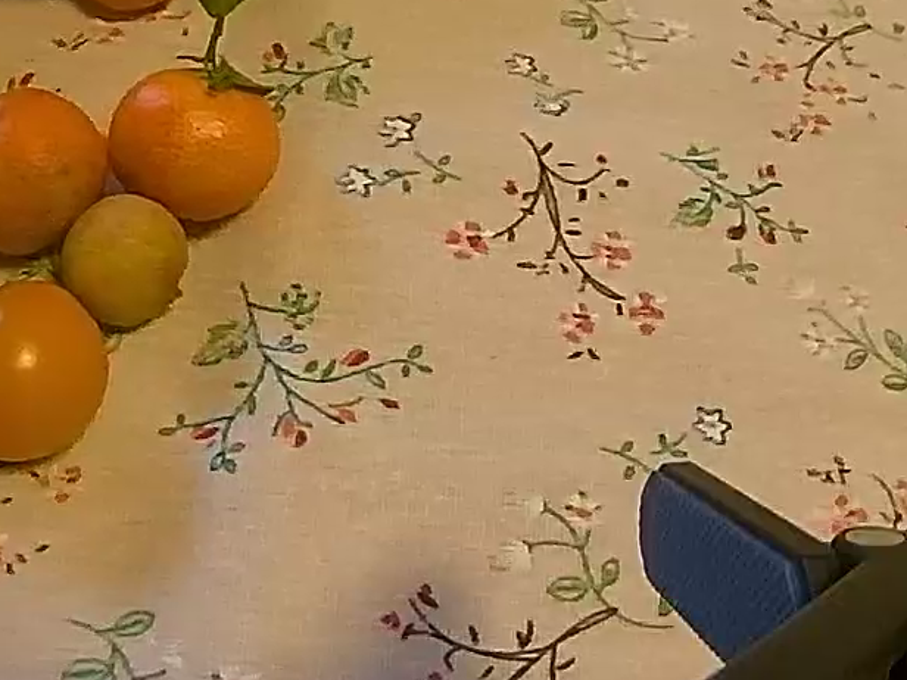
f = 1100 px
What's farther from the viewpoint: the flowered cloth seen at (723, 108) or the orange fruit seen at (192, 147)? Tell me briefly.
Probably the flowered cloth.
How much is the width of the orange fruit seen at (192, 147)? Tell me briefly.
About 37 mm.
what's the real distance the flowered cloth seen at (723, 108) to the orange fruit seen at (192, 147)
Answer in a sentence.
They're about 149 mm apart.
